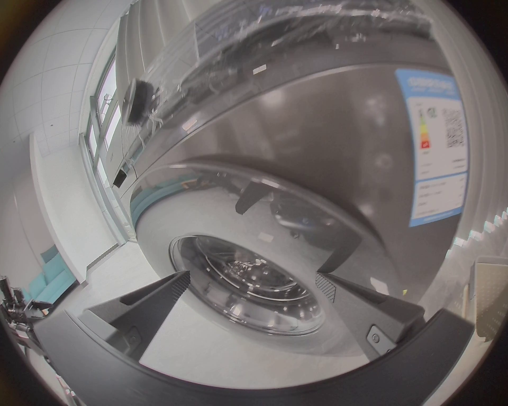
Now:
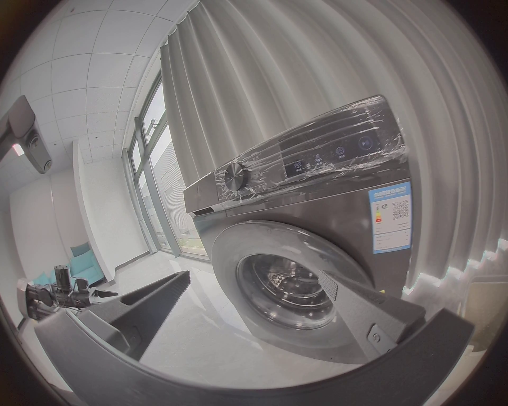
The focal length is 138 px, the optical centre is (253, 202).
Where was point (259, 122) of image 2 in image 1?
hidden
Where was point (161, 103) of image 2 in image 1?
[114, 72]
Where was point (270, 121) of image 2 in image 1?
hidden
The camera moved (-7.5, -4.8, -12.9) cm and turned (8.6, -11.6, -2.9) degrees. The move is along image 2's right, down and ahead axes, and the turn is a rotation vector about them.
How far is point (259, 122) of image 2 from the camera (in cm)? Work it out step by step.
In image 1: hidden, so can't triangulate
Depth by eye ≈ 66.7 cm
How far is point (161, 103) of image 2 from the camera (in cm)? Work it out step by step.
In image 1: (114, 72)
Lens distortion: too large to triangulate
Depth by eye ≈ 141.6 cm
